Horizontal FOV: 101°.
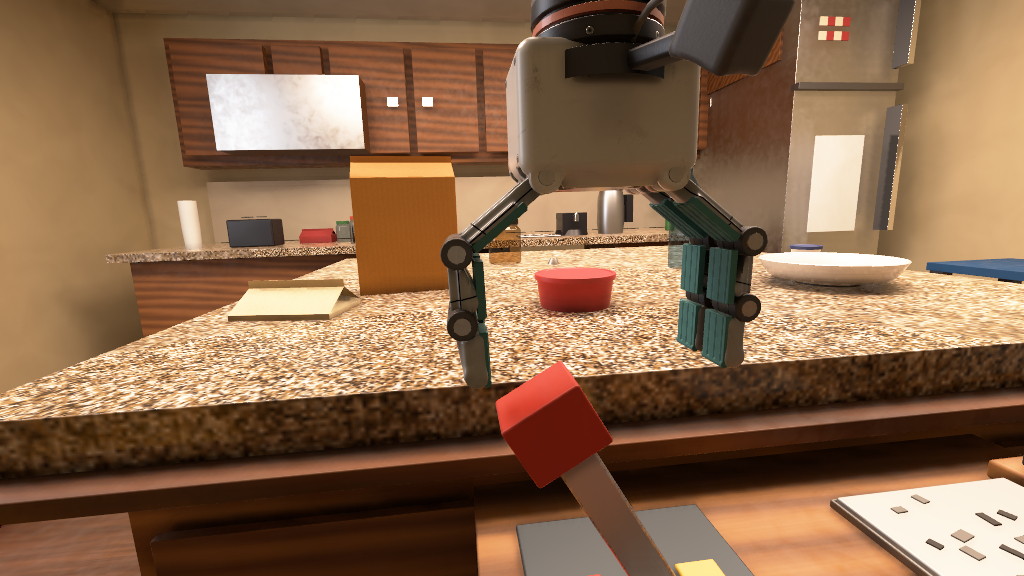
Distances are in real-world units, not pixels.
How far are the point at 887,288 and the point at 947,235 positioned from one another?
9.387 feet

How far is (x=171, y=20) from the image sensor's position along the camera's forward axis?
3.293 meters

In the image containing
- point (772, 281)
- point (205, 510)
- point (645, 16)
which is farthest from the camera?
point (772, 281)

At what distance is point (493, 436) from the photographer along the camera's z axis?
42.9 cm

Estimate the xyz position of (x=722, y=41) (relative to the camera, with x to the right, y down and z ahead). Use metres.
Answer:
(0.064, -0.075, 0.128)

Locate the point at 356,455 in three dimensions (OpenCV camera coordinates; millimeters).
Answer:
(-148, 159, 402)

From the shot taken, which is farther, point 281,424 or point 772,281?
point 772,281

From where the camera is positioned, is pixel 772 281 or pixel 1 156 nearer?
pixel 772 281

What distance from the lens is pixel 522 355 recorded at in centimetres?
50.5

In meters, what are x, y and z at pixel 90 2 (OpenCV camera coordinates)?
(-3.034, -2.055, 3.044)

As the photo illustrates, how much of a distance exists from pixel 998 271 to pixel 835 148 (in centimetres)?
114.0

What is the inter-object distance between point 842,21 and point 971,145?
1111 mm

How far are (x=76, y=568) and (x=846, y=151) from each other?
13.797 ft

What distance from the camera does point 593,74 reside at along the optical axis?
0.184m

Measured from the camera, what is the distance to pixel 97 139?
3.045m

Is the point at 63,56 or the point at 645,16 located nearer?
the point at 645,16

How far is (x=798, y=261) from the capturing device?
3.348 feet

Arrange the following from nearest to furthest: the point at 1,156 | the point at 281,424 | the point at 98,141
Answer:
the point at 281,424
the point at 1,156
the point at 98,141

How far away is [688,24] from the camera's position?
0.446 ft

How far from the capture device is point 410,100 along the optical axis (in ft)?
10.915

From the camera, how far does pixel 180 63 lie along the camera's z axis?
301.4cm

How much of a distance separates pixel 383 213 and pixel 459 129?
265.5 cm

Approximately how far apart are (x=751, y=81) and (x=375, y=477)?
3.603 meters
